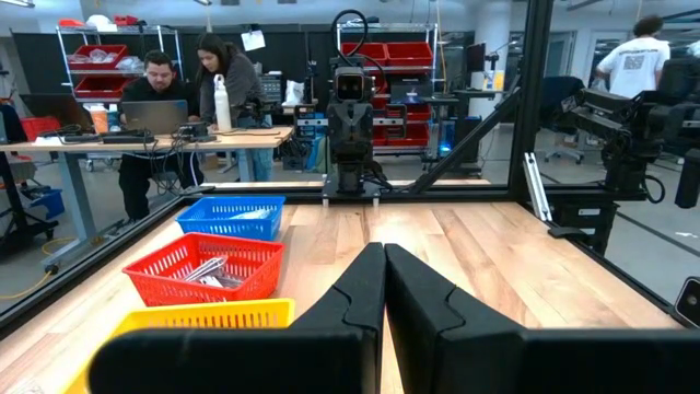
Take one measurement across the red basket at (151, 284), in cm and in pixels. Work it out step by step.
Physical size ≈ 16.9 cm
Edge pixels: (125, 272), (280, 262)
Apparent size = √((280 - 125)² + (272 - 262)²) = 155 px
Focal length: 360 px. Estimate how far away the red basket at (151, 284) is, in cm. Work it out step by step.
Depth = focal length × physical size / apparent size = 360 × 16.9 / 155 = 39.3 cm
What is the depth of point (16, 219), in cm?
254.8
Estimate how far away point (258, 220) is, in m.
0.537
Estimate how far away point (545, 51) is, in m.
0.693
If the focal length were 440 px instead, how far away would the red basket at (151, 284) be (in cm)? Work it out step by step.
Depth = focal length × physical size / apparent size = 440 × 16.9 / 155 = 48.0 cm
